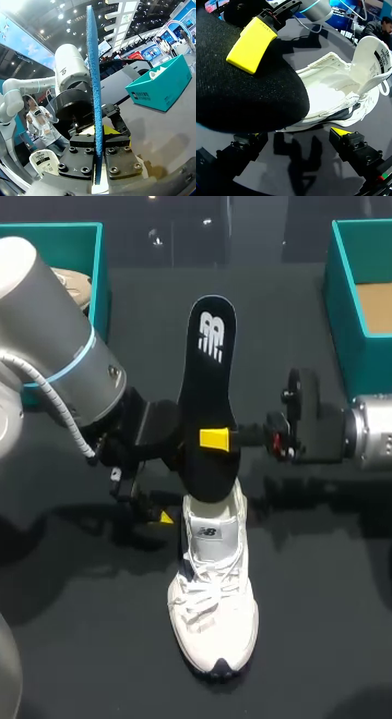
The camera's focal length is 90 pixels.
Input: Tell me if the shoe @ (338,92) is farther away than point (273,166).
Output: yes
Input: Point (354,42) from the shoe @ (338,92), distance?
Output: 64 in
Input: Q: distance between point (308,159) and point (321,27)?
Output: 28 in
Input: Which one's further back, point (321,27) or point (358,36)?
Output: point (358,36)
